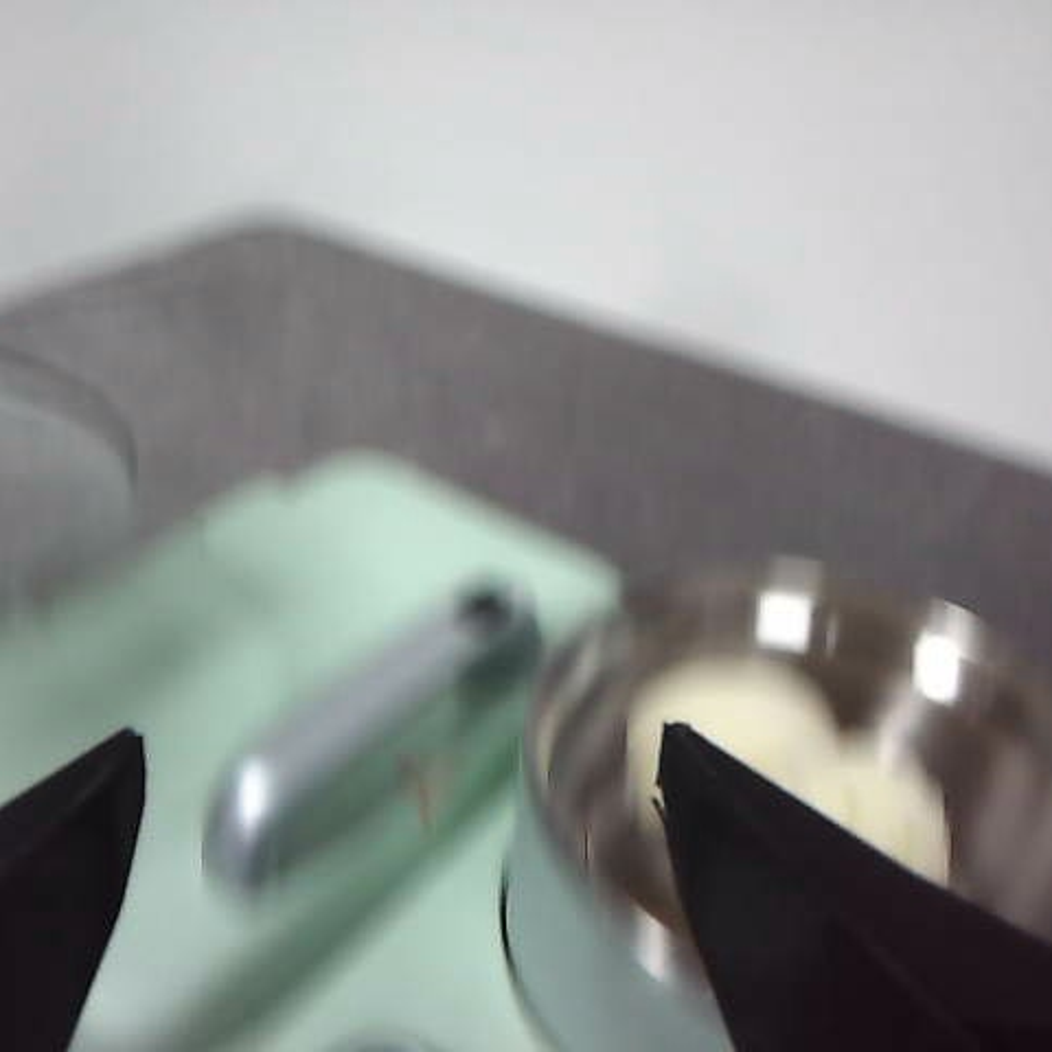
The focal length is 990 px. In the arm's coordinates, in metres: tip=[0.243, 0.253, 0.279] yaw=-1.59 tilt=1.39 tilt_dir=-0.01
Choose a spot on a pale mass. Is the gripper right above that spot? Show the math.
Pale mass: at (790, 757)
Where the gripper would land: below the picture
Gap right in the picture ≈ 0.099 m
Gap up in the picture ≈ 0.106 m
Picture right, in the arm's axes = (cos(yaw), sin(yaw)) = (cos(-1.59), sin(-1.59)) = (-0.019, -1.000)
Picture up, in the arm's axes = (-sin(yaw), cos(yaw)) = (1.000, -0.019)
Move = gap right × picture right + gap up × picture up = 0.099 × (-0.019, -1.000) + 0.106 × (1.000, -0.019) = (0.104, -0.101) m
Target = tip + move = (0.243, 0.253) + (0.104, -0.101) = (0.347, 0.152) m
Length of the move = √(0.104² + (-0.101)²) = 0.145 m
Lined up (within 0.02 m)? 0.145 ≥ 0.02, so no
